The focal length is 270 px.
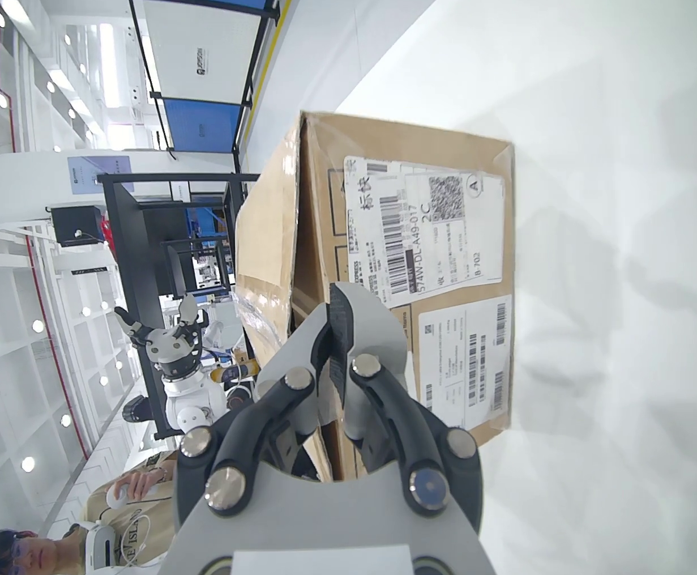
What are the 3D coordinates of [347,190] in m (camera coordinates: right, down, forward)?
(-0.001, -0.049, 0.143)

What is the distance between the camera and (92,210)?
2.679m

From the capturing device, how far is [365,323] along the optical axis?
95 millimetres

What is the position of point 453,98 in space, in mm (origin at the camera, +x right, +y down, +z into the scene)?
(91, -162, 231)

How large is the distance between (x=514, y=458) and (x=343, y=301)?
243 millimetres

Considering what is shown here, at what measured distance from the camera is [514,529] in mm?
240

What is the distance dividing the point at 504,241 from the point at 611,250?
2.47 inches

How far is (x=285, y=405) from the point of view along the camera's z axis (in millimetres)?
75

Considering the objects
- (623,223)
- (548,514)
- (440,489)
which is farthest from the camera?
(548,514)

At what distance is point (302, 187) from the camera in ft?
0.469

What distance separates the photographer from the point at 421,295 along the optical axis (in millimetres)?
174

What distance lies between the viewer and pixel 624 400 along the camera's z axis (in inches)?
6.27

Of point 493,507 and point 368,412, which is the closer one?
point 368,412

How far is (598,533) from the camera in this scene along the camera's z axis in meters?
0.177

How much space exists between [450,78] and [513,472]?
0.350 m

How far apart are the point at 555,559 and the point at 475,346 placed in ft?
0.644

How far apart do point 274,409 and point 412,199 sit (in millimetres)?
135

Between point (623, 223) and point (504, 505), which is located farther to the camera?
point (504, 505)

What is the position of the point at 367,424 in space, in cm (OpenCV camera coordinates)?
(0.6, 4.2, 8.3)

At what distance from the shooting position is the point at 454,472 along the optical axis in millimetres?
62

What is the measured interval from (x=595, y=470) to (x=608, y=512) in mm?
30

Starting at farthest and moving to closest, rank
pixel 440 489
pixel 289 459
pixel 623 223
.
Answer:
pixel 623 223
pixel 289 459
pixel 440 489

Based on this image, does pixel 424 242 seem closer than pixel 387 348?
No
